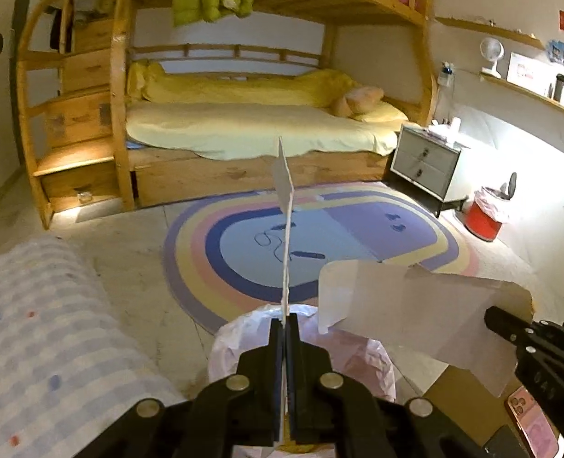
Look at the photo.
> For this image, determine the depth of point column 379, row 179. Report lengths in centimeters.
178.7 cm.
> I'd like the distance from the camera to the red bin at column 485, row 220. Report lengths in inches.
52.3 in.
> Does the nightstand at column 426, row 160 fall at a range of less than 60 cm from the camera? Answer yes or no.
No.
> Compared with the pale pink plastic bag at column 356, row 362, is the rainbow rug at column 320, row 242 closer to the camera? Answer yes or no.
No.
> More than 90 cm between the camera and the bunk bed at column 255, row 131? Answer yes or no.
Yes.
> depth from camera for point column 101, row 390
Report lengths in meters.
0.161 m.
